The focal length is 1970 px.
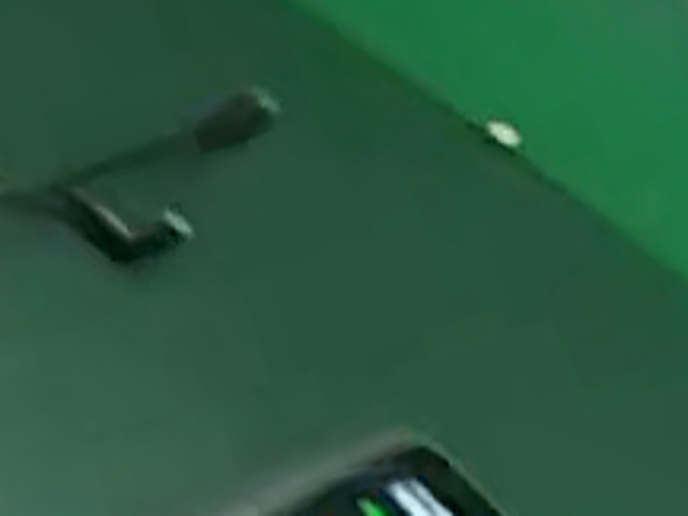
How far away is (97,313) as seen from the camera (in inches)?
20.73

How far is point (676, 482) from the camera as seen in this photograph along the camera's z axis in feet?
1.696

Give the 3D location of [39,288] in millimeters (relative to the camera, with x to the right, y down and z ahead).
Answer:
(-81, 8, 522)

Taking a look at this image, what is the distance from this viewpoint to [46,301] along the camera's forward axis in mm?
523

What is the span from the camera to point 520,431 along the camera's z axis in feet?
1.745

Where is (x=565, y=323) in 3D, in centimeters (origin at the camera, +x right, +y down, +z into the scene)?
(5.8, 1.7, 53.7)

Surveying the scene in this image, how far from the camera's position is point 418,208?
55.9 cm

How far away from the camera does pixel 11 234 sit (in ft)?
1.694

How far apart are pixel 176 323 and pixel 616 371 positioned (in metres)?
0.117

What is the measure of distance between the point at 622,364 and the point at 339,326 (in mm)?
75

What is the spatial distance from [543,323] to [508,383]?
0.063ft

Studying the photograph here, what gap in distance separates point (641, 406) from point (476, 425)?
43mm

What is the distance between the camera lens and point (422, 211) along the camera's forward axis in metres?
0.558

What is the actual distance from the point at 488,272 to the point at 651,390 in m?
0.053

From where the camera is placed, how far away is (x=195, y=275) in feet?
1.751

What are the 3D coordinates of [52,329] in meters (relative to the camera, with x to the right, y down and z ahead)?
(-0.078, 0.019, 0.525)

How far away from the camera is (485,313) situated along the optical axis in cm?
53.9
